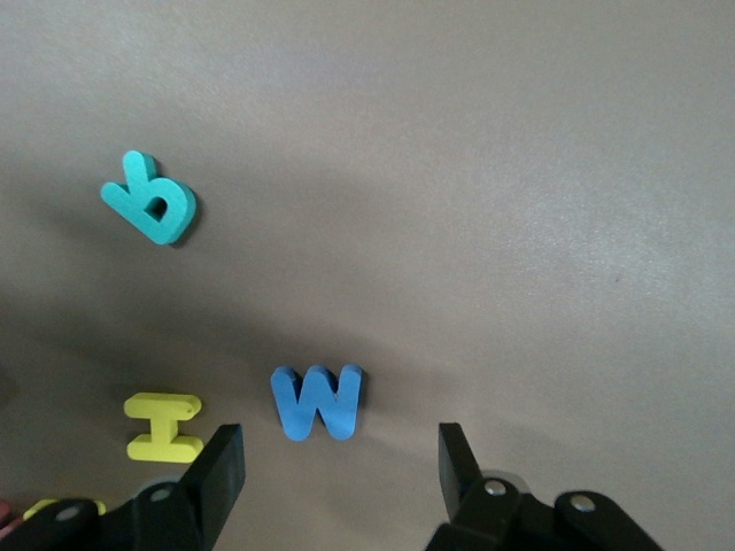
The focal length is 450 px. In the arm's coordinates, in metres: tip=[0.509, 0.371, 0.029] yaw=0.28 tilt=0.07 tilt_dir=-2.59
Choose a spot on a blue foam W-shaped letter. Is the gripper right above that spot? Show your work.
Blue foam W-shaped letter: pixel (300, 401)
Spot straight below the gripper: (348, 408)
Error right in the image ≈ -0.021 m
Error up in the image ≈ 0.003 m
Image right, in the arm's axes = (cos(yaw), sin(yaw)) = (cos(0.28), sin(0.28)) = (0.961, 0.276)
Image up, in the arm's axes = (-sin(yaw), cos(yaw)) = (-0.276, 0.961)
Move = error right × image right + error up × image up = -0.021 × (0.961, 0.276) + 0.003 × (-0.276, 0.961) = (-0.021, -0.003) m
Target = tip + move = (0.509, 0.371) + (-0.021, -0.003) = (0.488, 0.368) m
Length of the move = √((-0.021)² + (-0.003)²) = 0.021 m
Lined up (within 0.02 m)? 0.021 ≥ 0.02, so no
